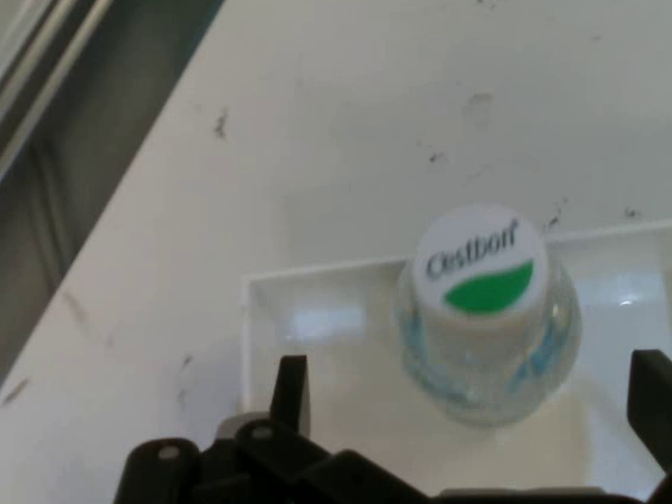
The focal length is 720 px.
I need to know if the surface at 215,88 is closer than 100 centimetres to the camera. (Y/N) Y
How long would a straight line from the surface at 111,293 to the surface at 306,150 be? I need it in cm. Approx. 13 centimetres
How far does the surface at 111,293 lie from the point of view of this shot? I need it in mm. Approx. 398 millimetres
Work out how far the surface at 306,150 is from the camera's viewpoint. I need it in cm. Approx. 40 centimetres
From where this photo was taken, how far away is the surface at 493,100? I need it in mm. Approx. 380 millimetres
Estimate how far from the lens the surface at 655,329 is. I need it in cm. Approx. 33 centimetres
